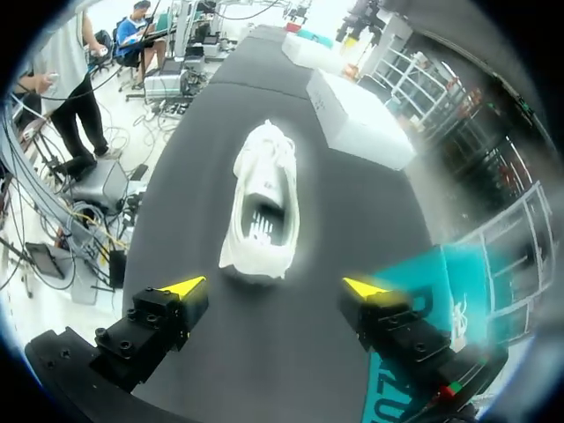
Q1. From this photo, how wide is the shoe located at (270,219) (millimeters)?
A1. 78 mm

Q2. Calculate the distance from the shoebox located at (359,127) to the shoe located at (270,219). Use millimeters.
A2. 329 mm

